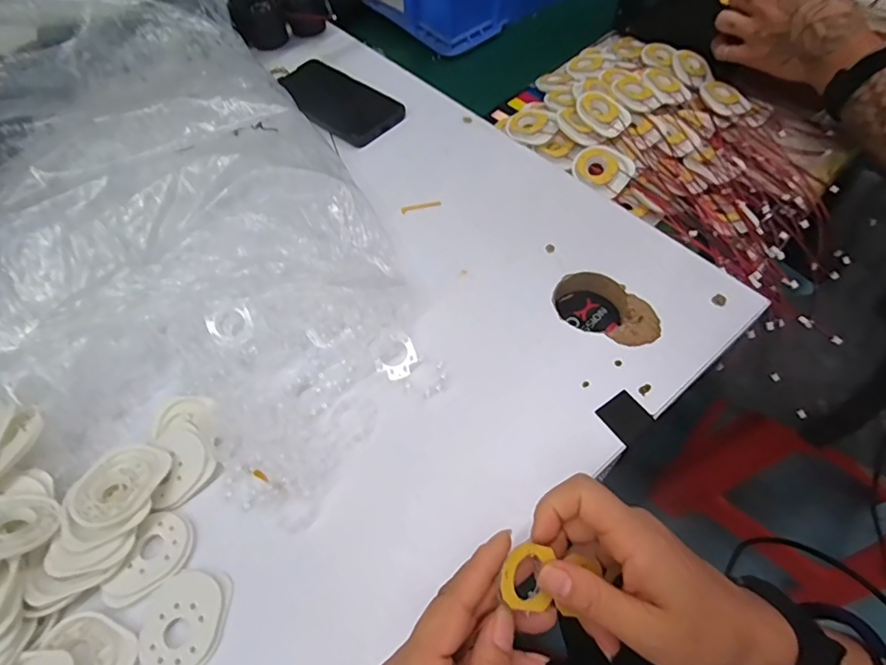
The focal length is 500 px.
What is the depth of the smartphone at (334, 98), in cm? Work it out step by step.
Opposite edges: (285, 75), (387, 130)
True size across the line of sight ≈ 13.3 cm
Apparent size = √((387 - 285)² + (130 - 75)²) = 116 px
Depth = focal length × true size / apparent size = 500 × 13.3 / 116 = 57.3 cm
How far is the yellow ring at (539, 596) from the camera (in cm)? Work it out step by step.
Opposite edges: (527, 542), (527, 612)
True size across the line of sight ≈ 3.7 cm
Apparent size = 612 - 542 = 70 px
Depth = focal length × true size / apparent size = 500 × 3.7 / 70 = 26.4 cm
